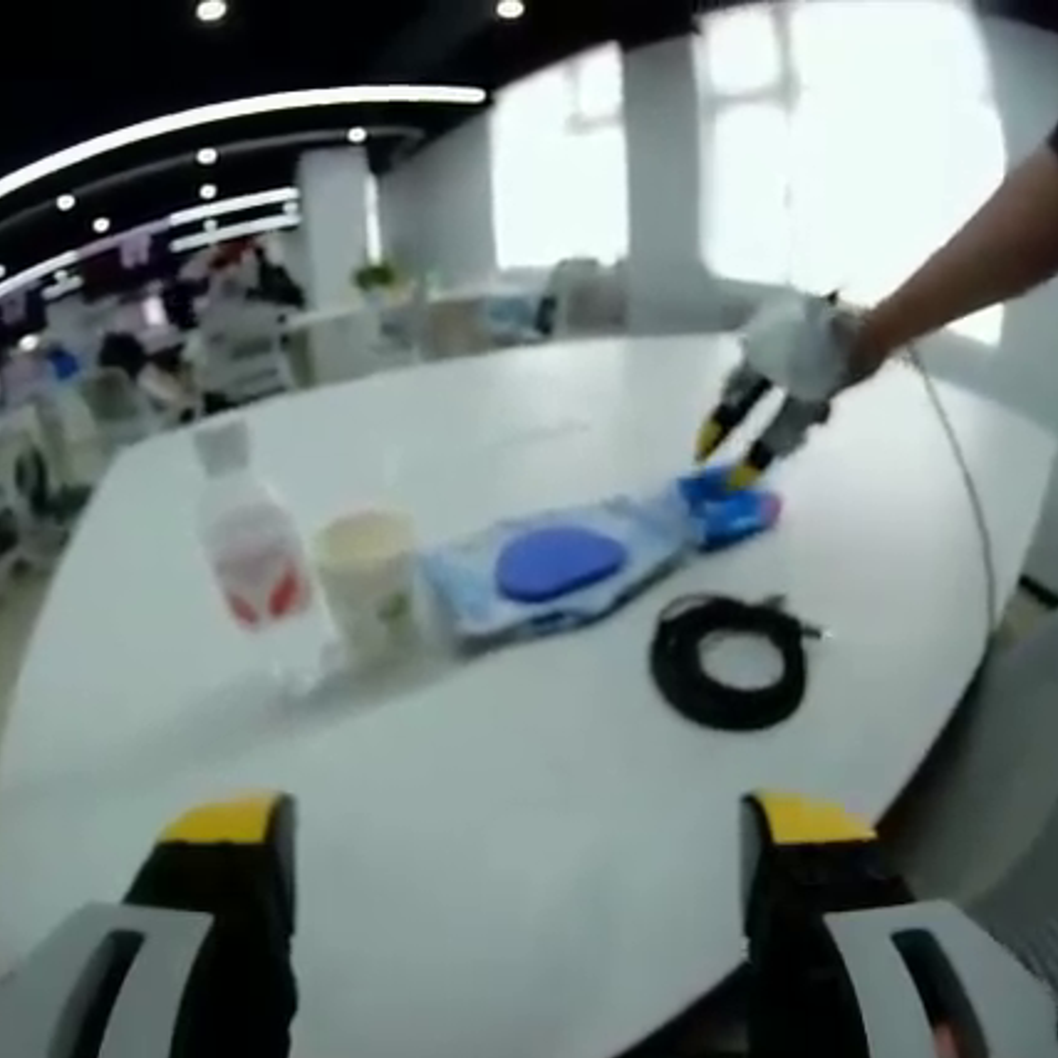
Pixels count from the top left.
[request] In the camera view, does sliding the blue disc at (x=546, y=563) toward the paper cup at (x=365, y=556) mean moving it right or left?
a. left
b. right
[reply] a
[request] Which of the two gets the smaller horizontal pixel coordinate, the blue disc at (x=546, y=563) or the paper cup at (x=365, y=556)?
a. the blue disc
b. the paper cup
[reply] b
